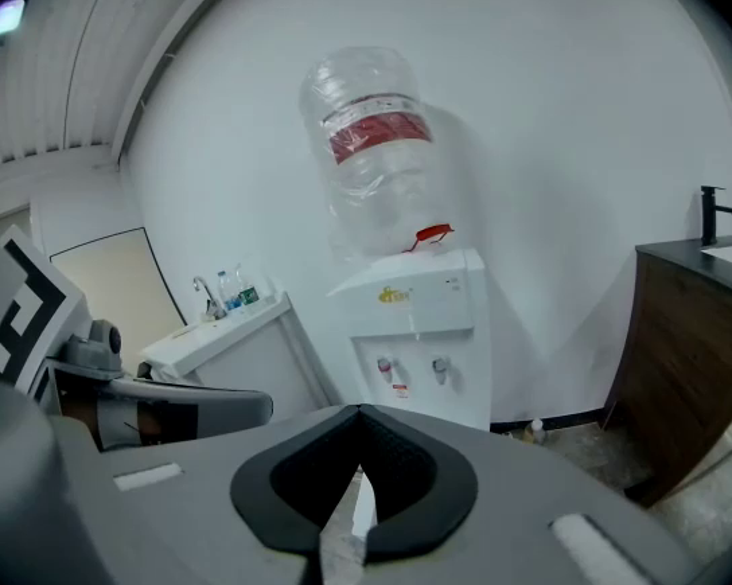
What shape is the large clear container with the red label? Roughly cylindrical
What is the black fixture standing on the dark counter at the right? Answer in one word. Faucet
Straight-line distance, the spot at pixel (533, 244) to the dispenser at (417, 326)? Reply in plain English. That's roughly 16.1 in.
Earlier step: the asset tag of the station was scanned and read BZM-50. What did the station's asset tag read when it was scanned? The asset tag read BZM-50.
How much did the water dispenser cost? Can't tell from the photo.
